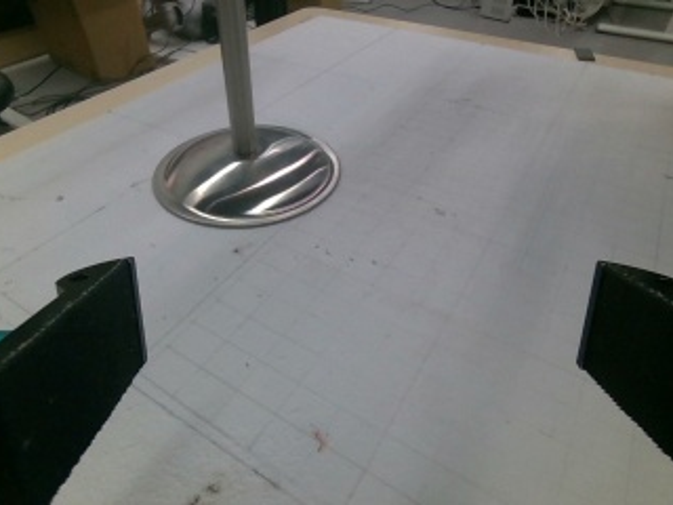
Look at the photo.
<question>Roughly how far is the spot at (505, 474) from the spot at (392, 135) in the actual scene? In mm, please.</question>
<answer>299 millimetres.</answer>
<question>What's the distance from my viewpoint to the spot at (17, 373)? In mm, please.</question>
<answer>58 millimetres.</answer>
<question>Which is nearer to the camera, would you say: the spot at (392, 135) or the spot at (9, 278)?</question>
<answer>The spot at (9, 278).</answer>
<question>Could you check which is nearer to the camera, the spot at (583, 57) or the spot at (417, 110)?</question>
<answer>The spot at (417, 110).</answer>
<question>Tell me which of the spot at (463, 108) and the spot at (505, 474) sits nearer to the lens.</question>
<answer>The spot at (505, 474).</answer>
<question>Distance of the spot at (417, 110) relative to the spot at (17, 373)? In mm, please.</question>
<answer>446 millimetres.</answer>
